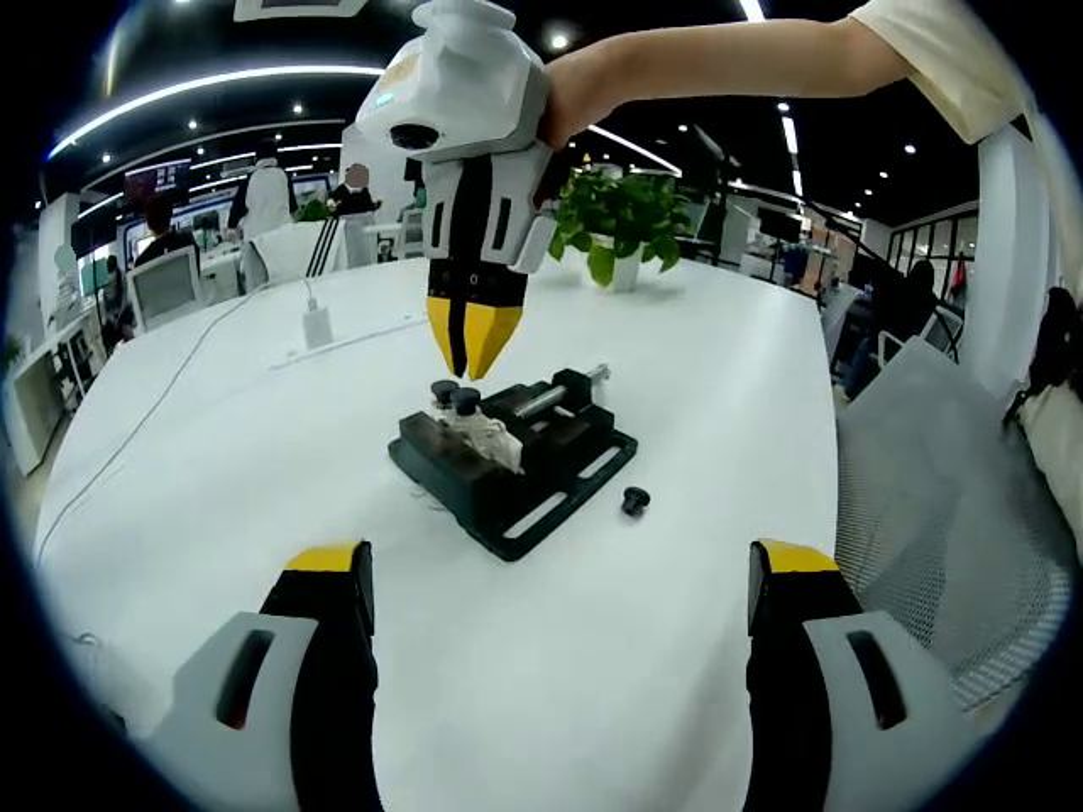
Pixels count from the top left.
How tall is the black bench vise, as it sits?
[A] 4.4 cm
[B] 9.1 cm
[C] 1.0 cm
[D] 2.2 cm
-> A
